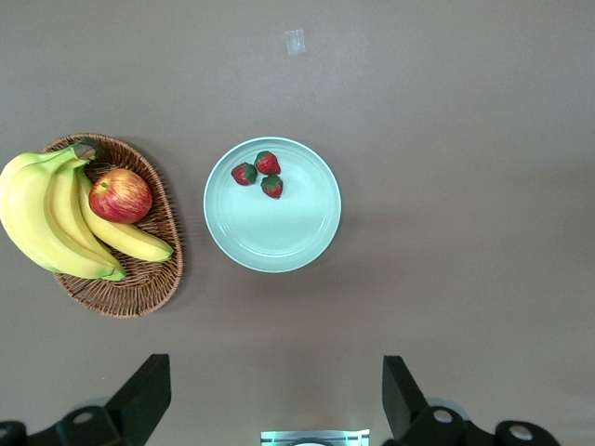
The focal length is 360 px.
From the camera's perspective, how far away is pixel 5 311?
1.952ft

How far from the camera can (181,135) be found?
51.9 cm

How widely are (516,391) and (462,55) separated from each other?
1.792 feet

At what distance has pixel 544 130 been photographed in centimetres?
50.2

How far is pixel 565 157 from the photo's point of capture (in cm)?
51.0

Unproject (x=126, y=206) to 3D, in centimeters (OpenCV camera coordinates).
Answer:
(-22.8, -2.7, 47.1)

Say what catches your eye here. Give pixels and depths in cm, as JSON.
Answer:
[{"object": "strawberries", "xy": [268, 163], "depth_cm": 49.8}, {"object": "plate", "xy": [280, 232], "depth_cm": 54.6}]

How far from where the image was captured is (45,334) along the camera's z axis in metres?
0.605

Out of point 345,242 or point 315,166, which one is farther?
point 345,242

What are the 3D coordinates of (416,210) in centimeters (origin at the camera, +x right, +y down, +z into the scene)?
(17.2, -2.5, 53.6)

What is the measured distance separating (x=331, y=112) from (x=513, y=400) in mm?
569

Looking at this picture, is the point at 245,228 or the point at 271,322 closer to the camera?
the point at 245,228

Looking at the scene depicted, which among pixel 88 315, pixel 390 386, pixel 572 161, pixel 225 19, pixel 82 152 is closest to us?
pixel 390 386

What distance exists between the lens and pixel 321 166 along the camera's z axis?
507 mm

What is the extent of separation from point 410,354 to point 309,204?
0.303m

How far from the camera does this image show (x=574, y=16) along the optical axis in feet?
1.530

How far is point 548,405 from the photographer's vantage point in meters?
0.609

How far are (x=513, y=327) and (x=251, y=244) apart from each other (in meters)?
0.441
